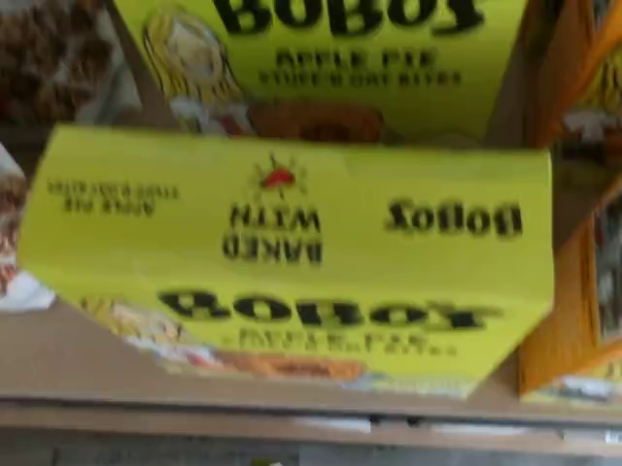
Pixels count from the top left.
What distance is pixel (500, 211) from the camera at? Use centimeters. ~16.4 cm
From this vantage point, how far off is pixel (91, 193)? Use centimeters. ~17.8 cm
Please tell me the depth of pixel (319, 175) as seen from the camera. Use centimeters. ~17.3 cm
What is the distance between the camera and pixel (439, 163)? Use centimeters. ~17.2 cm
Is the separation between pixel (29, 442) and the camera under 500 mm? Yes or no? No
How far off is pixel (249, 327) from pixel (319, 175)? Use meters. ~0.063 m
